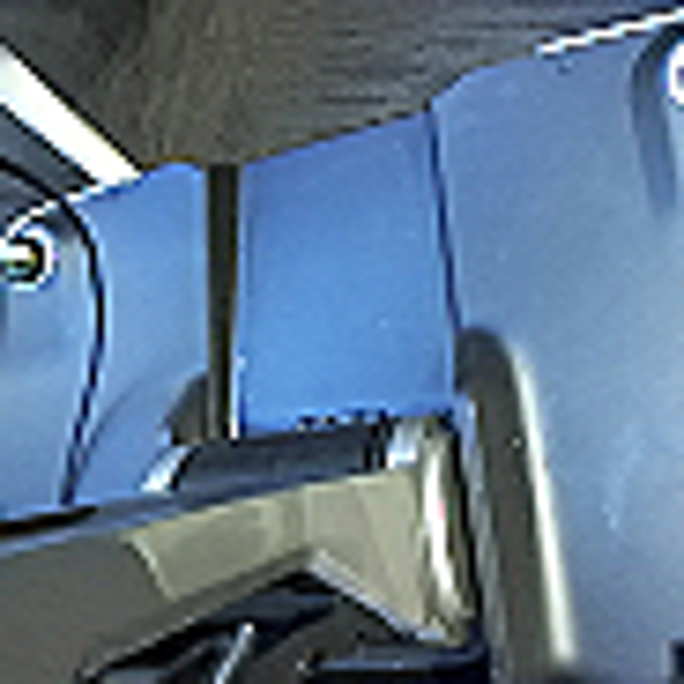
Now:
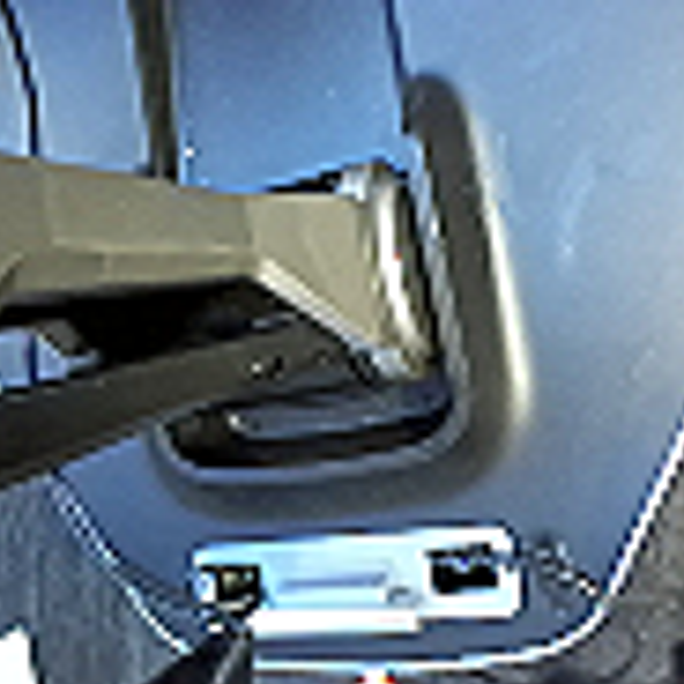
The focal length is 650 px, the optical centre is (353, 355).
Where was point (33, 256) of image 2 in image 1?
[106, 643]
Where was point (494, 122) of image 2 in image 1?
[545, 381]
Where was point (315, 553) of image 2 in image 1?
out of view
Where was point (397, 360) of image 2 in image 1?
[441, 636]
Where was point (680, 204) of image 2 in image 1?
out of view
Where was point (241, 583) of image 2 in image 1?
out of view
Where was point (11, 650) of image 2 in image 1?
out of view
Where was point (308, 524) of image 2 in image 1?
out of view
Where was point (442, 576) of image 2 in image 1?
out of view
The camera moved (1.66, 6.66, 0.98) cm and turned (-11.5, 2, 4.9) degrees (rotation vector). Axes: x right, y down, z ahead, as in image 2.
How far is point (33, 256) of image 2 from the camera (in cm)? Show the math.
Match in image 1: (106, 643)
Lens distortion: small
Corrected for the turn = (106, 643) rotated by (11.5, -2, -4.9) degrees = (116, 520)
Parallax in y = 520 - 256 = 264 px
Pixels from centre = 520 - 355 = 165 px
Depth = (focal length · move down - pixels from centre · move ahead) / parallax = (650 · 6.66 - 165 · 0.98) / 264 = (4329 - 161.7) / 264 = 4167.3 / 264 = 15.8 cm
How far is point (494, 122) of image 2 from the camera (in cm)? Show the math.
Match in image 1: (545, 381)
Lens distortion: small
Corrected for the turn = (545, 381) rotated by (11.5, -2, -4.9) degrees = (519, 234)
Parallax in y = 234 - 122 = 112 px
Pixels from centre = 234 - 355 = -121 px
Depth = (focal length · move down - pixels from centre · move ahead) / parallax = (650 · 6.66 - (-121) · 0.98) / 112 = (4329 - (-118.58)) / 112 = 4447.58 / 112 = 39.7 cm
